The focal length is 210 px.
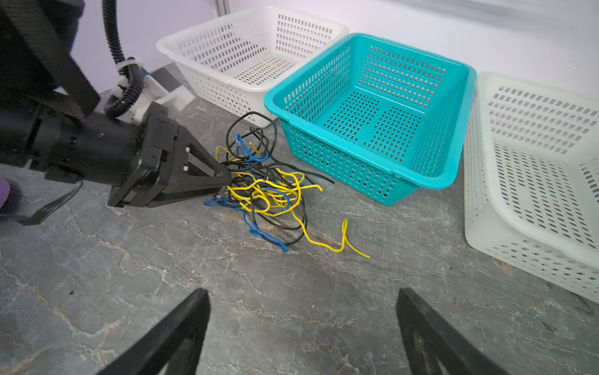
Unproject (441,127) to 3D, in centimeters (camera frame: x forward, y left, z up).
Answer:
(34.2, -22.6, 8.0)

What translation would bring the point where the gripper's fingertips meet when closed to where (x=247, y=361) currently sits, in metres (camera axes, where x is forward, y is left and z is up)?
(0.116, 0.055, -0.120)

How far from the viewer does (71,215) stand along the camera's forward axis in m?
0.291

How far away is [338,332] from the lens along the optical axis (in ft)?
0.752

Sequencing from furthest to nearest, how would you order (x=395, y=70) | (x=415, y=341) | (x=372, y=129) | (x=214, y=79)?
(x=395, y=70) > (x=372, y=129) > (x=214, y=79) > (x=415, y=341)

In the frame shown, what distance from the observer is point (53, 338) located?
213 millimetres

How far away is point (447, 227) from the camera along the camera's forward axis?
31.4 cm

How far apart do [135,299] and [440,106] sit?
1.899 feet

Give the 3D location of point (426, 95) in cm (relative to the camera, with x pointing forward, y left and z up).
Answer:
(46.1, -27.1, 17.4)

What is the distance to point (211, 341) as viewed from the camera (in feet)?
0.717

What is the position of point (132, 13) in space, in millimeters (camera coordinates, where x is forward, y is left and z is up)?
(500, 407, 372)

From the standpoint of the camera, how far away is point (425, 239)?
0.987ft

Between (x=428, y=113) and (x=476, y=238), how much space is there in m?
0.291

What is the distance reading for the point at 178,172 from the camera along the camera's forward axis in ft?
0.649

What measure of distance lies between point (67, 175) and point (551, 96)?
678 mm

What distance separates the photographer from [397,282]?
264 millimetres

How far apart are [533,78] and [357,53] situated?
0.344m

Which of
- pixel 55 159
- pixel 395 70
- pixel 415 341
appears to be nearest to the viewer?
pixel 415 341

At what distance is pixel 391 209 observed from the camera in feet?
1.069

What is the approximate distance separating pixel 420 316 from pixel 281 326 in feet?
0.651

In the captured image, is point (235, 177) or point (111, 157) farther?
point (235, 177)

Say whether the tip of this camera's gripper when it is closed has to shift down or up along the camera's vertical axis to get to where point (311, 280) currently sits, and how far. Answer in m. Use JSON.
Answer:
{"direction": "down", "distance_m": 0.065}

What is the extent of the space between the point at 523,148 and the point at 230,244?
0.578 metres

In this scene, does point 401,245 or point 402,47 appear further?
point 402,47

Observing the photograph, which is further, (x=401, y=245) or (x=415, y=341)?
(x=401, y=245)

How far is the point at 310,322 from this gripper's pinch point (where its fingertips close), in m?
0.169

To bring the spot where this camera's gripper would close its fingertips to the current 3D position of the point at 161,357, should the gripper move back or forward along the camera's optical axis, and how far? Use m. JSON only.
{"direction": "back", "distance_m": 0.026}
